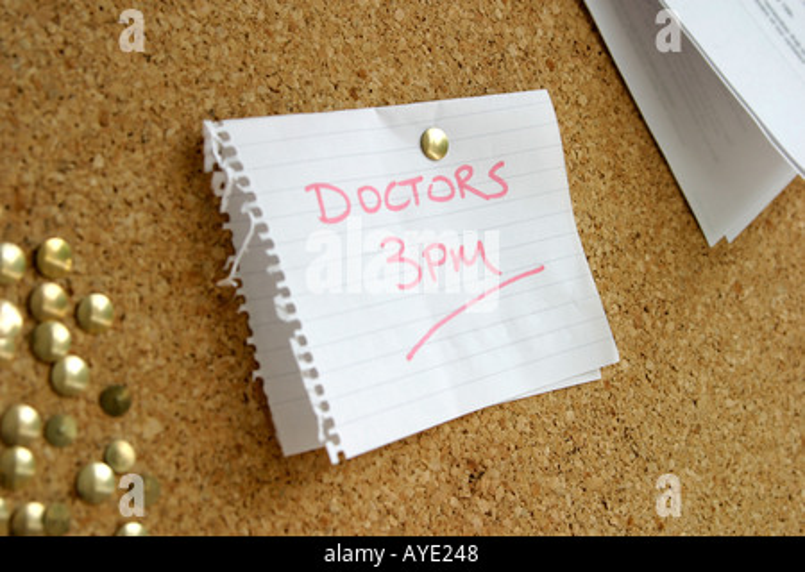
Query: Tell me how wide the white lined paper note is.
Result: 12.0 centimeters.
